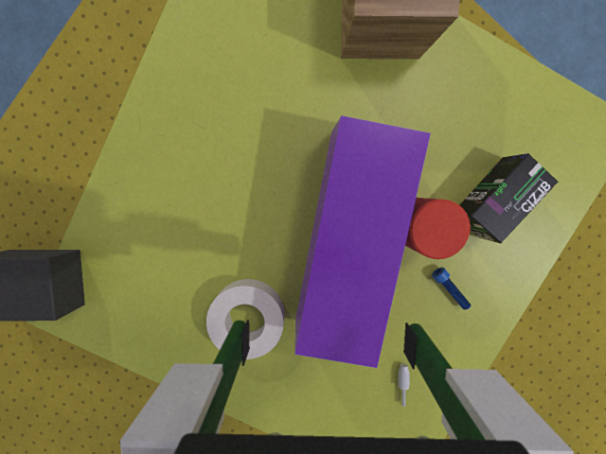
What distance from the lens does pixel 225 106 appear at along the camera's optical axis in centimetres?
25.0

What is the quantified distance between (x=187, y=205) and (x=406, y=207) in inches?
6.74

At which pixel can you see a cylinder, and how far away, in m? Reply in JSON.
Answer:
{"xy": [437, 228], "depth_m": 0.211}

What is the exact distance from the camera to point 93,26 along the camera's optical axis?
242 millimetres

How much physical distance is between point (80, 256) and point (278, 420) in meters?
0.223

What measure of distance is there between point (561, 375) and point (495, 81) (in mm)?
264

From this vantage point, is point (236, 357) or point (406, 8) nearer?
point (236, 357)

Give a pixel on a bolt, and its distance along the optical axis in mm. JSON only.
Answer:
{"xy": [450, 287], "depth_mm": 261}

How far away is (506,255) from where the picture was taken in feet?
0.878

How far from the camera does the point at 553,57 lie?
103.2 cm

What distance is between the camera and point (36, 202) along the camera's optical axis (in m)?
0.257

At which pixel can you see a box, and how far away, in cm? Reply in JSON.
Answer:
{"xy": [507, 197], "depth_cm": 23.1}

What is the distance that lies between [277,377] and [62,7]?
4.334 feet

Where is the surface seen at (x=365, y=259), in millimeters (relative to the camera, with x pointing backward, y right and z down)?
(-207, 42, 22)

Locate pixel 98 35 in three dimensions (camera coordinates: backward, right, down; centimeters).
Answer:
(-24.2, -15.8, -14.8)

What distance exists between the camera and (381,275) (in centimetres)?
20.8

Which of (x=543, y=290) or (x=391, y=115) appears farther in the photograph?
(x=543, y=290)

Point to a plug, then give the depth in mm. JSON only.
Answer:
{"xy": [403, 381], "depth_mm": 271}

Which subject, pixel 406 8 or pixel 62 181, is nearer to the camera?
pixel 406 8

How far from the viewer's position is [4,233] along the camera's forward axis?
0.260 metres

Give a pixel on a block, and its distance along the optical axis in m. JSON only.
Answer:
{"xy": [358, 240], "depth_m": 0.205}

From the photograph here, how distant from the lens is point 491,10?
1.012 metres
